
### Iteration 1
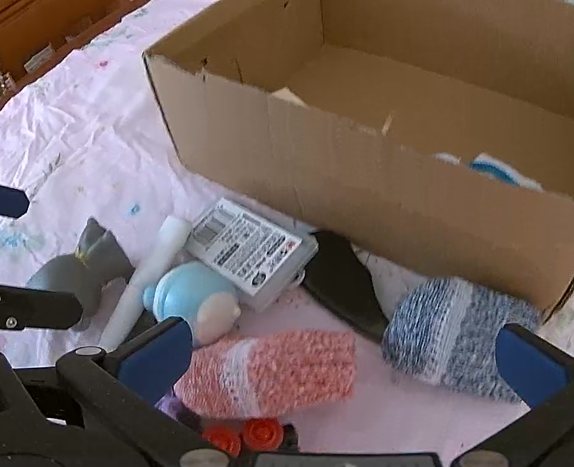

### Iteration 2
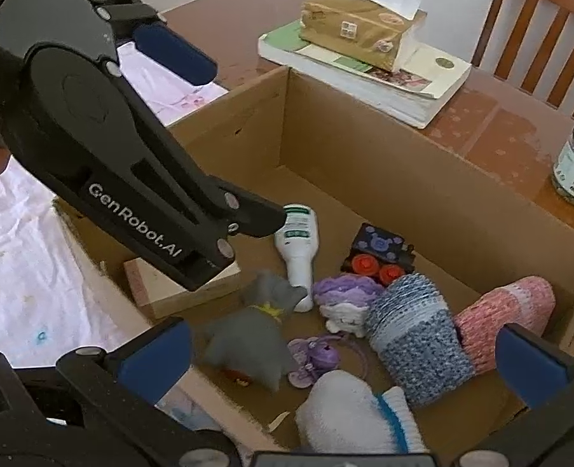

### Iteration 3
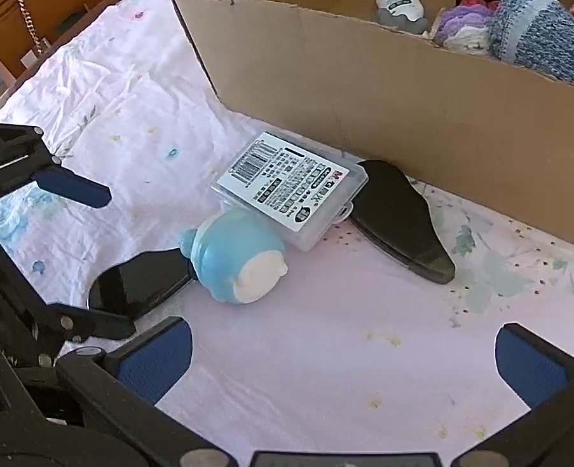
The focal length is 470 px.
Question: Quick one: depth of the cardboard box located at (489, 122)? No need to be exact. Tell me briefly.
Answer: The cardboard box located at (489, 122) sits about 18 cm away.

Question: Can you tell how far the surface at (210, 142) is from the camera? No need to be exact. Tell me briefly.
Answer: Roughly 33 cm from the viewpoint.

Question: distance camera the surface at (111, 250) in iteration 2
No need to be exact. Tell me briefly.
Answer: That's 32 cm.

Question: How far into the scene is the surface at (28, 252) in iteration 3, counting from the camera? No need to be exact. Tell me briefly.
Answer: Maybe 32 cm.

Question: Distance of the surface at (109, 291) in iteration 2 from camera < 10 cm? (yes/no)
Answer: No.

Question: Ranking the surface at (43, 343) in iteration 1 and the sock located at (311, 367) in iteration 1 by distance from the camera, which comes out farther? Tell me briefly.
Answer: The surface at (43, 343) in iteration 1 is the farther one.

